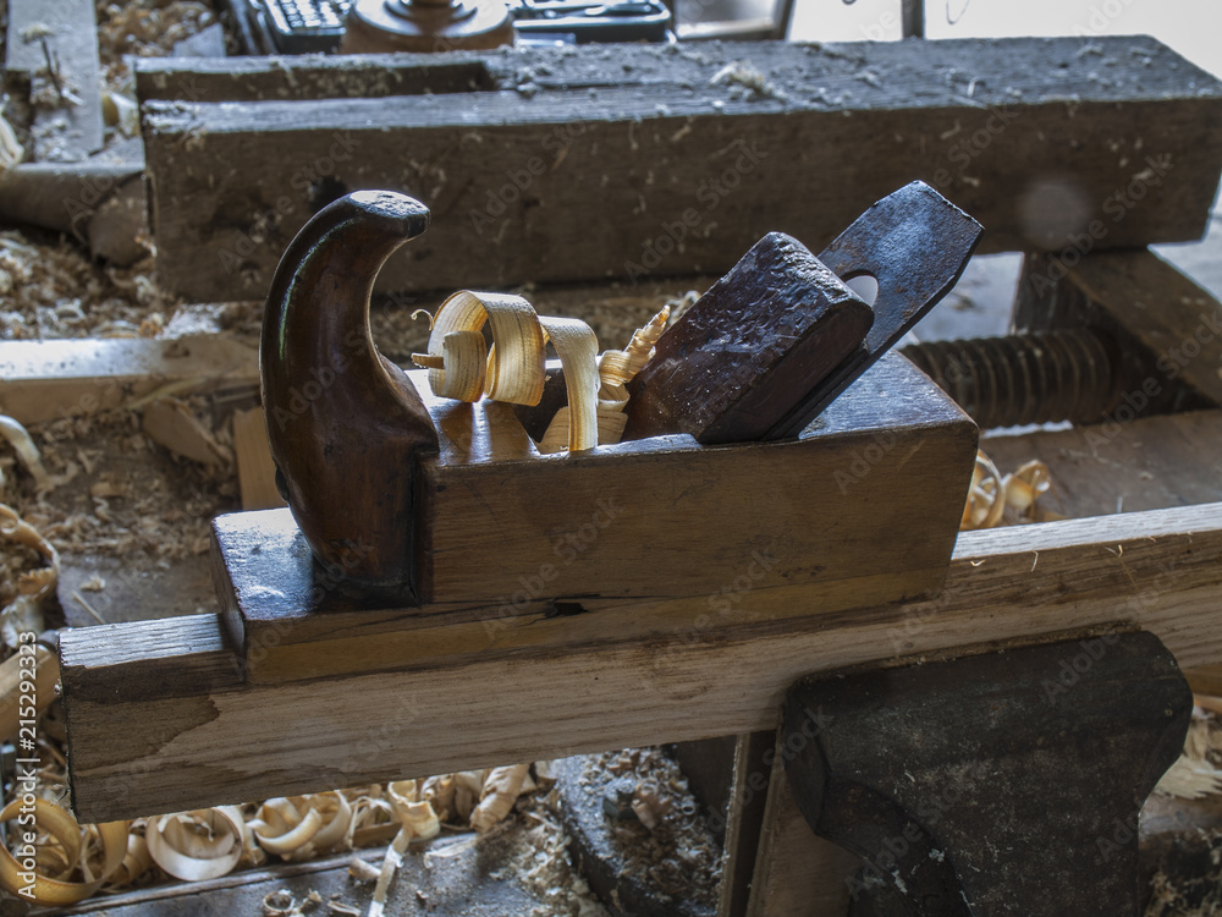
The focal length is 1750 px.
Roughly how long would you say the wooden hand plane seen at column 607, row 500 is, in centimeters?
About 22.3 centimeters.

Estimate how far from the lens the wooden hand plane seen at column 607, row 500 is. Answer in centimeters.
The wooden hand plane seen at column 607, row 500 sits about 55.0 centimeters away.

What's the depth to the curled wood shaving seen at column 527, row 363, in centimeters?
Looks like 56.4 centimeters.

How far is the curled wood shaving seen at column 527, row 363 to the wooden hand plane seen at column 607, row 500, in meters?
I'd say 0.053 meters.

